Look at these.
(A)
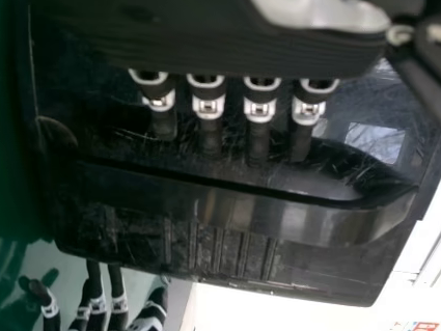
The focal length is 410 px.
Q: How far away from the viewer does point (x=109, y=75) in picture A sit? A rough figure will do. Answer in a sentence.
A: The distance between the lens and point (x=109, y=75) in picture A is 20 cm.
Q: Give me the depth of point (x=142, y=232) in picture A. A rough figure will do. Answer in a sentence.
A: The estimated depth of point (x=142, y=232) in picture A from the camera is 26 cm.
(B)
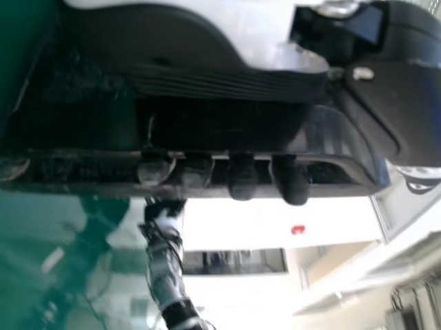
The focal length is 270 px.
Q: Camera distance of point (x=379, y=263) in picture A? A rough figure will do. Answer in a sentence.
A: The scene depth at point (x=379, y=263) in picture A is 24 cm.
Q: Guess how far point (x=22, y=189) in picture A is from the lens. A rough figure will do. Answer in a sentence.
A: Point (x=22, y=189) in picture A is at a depth of 25 cm.
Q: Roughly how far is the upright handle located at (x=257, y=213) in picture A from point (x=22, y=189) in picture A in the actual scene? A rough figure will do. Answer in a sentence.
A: Measured point to point, the upright handle located at (x=257, y=213) in picture A and point (x=22, y=189) in picture A are 15 cm apart.
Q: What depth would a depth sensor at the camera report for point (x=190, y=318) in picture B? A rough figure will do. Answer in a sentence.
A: Measured from the camera, point (x=190, y=318) in picture B is 34 cm away.
